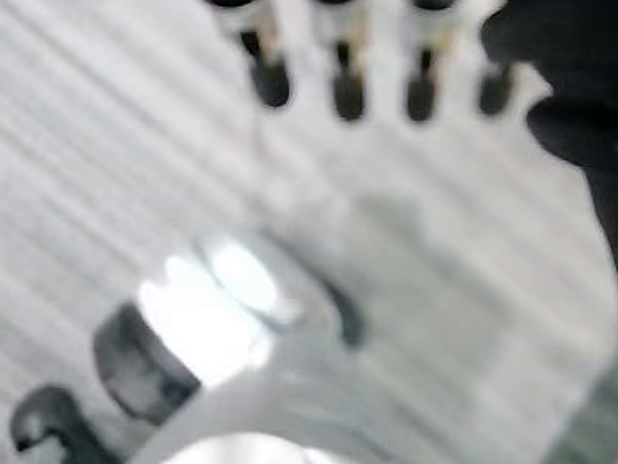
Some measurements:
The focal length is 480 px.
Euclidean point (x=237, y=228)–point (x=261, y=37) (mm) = 419
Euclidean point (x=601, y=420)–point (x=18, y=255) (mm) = 701
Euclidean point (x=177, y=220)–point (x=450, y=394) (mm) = 378
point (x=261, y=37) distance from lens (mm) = 155
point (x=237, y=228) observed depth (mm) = 565
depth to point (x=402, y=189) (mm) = 577
